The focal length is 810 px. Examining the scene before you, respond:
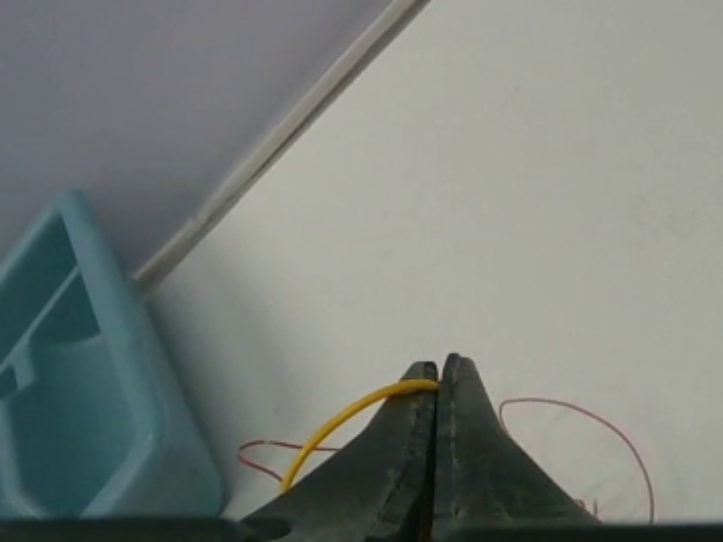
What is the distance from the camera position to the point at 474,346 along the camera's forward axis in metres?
0.414

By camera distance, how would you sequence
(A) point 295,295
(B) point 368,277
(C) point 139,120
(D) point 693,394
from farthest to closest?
1. (C) point 139,120
2. (A) point 295,295
3. (B) point 368,277
4. (D) point 693,394

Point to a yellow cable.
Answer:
(350, 411)

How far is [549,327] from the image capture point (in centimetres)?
38.5

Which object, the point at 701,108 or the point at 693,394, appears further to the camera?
the point at 701,108

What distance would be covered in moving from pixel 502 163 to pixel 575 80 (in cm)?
6.2

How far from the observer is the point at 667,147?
38.0 cm

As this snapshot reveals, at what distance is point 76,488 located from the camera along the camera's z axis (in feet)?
1.761

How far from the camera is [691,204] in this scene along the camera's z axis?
358 mm

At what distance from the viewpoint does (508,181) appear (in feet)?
1.461

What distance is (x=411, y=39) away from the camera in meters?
0.565

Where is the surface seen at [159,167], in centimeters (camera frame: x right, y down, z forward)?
(-15.2, -7.9, 64.0)

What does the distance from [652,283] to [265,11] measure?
0.356 meters

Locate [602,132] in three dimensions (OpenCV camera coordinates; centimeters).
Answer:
(12.7, -7.3, 41.3)

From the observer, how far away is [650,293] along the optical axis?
35.4 cm

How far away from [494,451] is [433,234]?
375mm

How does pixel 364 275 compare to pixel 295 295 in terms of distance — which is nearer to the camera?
pixel 364 275

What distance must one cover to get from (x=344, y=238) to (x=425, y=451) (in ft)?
1.401
